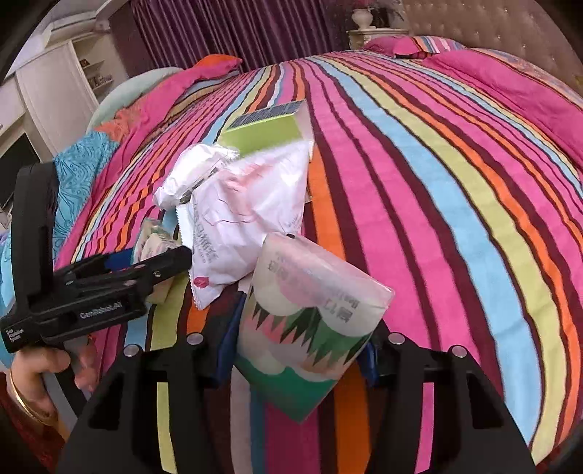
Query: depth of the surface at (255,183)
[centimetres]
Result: 13
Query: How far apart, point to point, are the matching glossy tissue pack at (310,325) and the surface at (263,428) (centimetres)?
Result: 8
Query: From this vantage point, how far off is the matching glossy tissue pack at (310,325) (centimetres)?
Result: 7
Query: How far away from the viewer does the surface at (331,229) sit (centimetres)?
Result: 16
